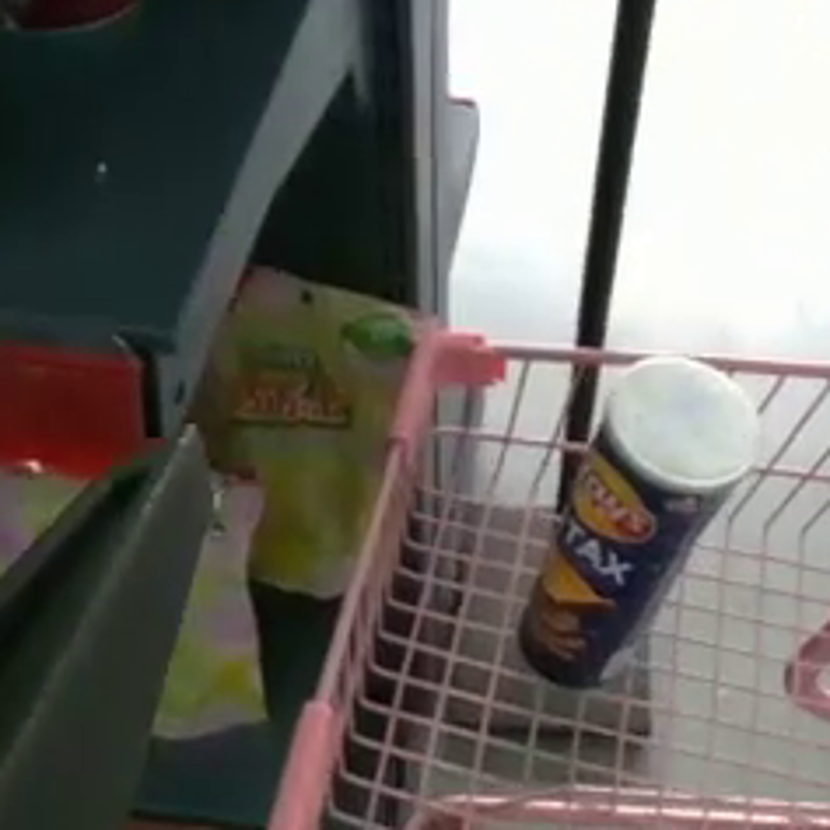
Prompt: For the blue can, is its width over 4 centimetres?
Response: Yes

